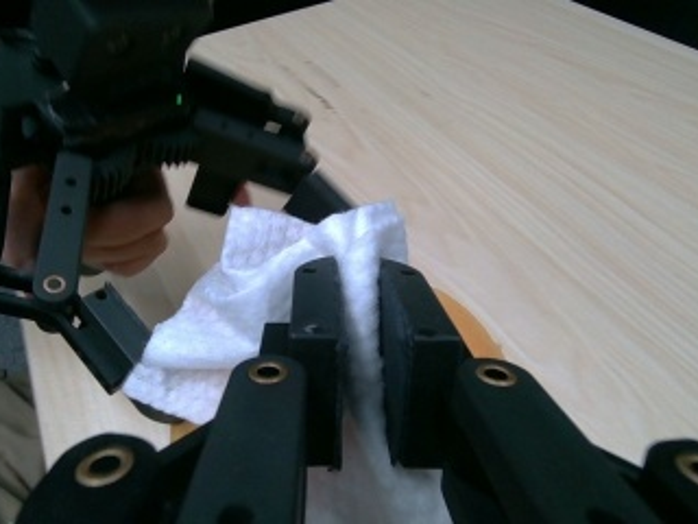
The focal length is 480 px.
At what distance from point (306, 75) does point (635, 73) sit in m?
0.29

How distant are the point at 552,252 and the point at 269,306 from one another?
24.9cm

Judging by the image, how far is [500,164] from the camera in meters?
0.35

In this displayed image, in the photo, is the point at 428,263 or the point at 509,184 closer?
the point at 428,263

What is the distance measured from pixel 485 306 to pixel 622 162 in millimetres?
176

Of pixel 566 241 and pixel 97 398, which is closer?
pixel 97 398

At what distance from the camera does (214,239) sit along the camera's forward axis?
0.30 metres

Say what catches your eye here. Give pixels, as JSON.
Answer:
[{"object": "white wipe", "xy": [262, 287]}]

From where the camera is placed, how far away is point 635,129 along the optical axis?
380mm

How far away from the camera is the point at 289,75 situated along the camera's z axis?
437 mm

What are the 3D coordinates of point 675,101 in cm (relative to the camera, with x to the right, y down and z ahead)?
(26.4, -13.0, 40.8)

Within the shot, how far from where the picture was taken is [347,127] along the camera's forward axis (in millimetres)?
381

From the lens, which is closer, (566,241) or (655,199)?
(566,241)

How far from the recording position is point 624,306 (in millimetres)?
270

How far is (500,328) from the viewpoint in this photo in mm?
259

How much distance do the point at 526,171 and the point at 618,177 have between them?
60mm

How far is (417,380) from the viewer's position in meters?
0.07

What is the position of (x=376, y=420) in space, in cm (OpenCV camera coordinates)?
(0.5, 2.8, 8.4)
